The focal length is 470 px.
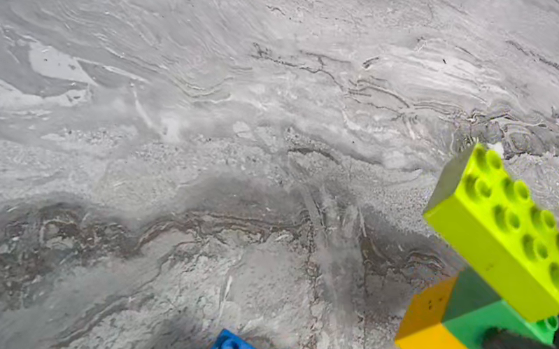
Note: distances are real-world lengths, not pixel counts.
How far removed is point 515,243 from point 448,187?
0.032 meters

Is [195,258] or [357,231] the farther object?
[357,231]

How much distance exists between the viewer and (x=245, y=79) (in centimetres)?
36.3

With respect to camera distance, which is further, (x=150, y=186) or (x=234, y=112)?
(x=234, y=112)

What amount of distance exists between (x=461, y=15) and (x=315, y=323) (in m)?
0.387

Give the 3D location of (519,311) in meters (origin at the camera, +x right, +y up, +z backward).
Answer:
(0.096, -0.051, -0.168)

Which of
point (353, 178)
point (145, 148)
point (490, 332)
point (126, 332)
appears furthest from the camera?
point (353, 178)

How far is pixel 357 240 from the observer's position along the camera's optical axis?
328 millimetres

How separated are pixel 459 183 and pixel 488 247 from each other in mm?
25

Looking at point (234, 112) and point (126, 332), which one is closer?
point (126, 332)

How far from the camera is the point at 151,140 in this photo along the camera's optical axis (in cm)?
31.3

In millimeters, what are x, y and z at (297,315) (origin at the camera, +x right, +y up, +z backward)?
(12, -81, -286)

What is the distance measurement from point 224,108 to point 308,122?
61 mm

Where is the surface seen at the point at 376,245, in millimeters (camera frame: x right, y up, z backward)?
(70, -48, -330)

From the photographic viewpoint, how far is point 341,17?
438 millimetres

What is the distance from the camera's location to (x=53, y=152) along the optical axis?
0.290 metres

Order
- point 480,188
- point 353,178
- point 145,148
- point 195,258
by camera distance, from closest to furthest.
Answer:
point 480,188 → point 195,258 → point 145,148 → point 353,178

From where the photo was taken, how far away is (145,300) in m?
0.264

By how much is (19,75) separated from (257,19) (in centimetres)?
16.7

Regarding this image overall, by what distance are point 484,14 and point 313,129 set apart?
0.313m

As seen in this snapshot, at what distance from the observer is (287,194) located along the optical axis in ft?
1.072

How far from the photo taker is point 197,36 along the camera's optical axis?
1.203 ft

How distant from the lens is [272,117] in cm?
35.5
